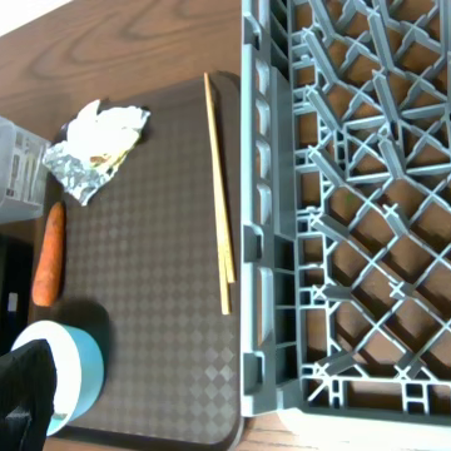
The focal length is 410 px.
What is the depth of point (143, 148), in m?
0.504
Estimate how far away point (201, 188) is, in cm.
45.7
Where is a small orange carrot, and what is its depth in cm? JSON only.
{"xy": [50, 261], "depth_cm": 50.9}
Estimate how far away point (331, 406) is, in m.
0.344
